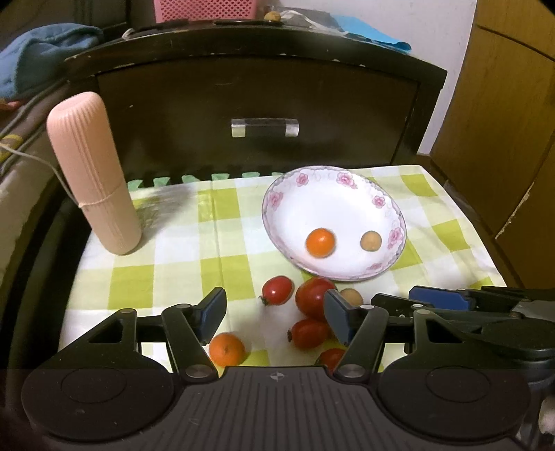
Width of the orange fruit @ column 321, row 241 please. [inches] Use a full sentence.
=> Measured across, the orange fruit @ column 321, row 241 comes to 1.3in.
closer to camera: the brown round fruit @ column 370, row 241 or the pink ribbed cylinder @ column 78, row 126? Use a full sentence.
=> Between the brown round fruit @ column 370, row 241 and the pink ribbed cylinder @ column 78, row 126, the one closer to the camera is the pink ribbed cylinder.
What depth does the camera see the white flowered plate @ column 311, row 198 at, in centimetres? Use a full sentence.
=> In this image, the depth of the white flowered plate @ column 311, row 198 is roughly 34.6cm.
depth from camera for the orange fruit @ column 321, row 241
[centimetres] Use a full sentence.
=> The camera sees the orange fruit @ column 321, row 241 at a depth of 27.5cm.
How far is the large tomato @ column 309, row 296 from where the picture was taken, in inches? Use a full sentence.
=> The large tomato @ column 309, row 296 appears at a camera distance of 9.1in.
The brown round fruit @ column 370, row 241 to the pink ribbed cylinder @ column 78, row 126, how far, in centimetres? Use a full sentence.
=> The 3D distance between the brown round fruit @ column 370, row 241 and the pink ribbed cylinder @ column 78, row 126 comes to 31.4cm.
